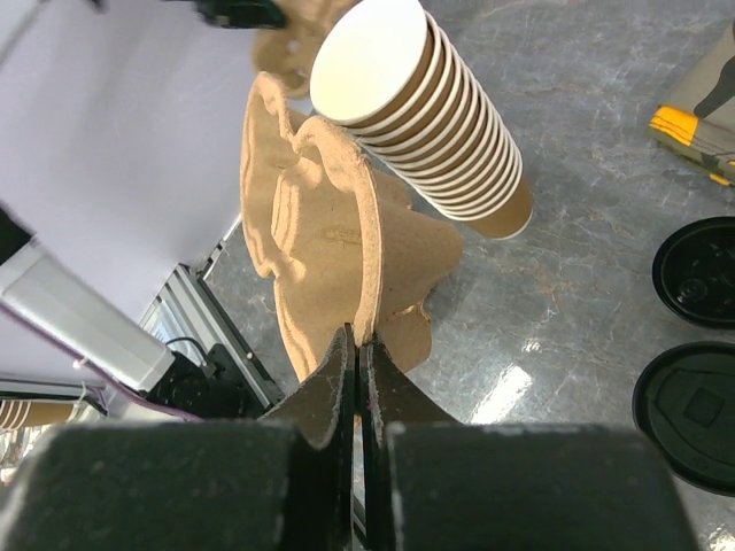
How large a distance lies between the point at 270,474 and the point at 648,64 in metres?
0.545

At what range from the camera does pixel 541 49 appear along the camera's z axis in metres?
0.512

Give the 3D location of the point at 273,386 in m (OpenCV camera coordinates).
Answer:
(-0.122, 0.146, 0.599)

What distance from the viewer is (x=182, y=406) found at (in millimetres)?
522

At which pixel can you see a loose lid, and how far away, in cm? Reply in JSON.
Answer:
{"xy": [695, 272], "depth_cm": 36.0}

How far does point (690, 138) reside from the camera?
0.368m

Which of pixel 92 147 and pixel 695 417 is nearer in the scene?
pixel 695 417

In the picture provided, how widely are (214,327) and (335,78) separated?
1.690 ft

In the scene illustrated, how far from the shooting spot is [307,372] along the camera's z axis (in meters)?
0.183

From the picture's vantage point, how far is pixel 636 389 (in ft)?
0.952

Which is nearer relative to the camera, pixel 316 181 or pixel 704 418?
pixel 316 181

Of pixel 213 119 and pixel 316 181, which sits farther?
pixel 213 119

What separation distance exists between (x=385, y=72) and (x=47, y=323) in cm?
38.2

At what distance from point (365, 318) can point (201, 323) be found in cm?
66.1

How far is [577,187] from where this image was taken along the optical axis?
445mm

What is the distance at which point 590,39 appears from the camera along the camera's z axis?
48.1 centimetres

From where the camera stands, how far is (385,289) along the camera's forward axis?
128 millimetres

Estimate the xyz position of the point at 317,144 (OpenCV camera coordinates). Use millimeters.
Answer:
(-17, -47, 160)
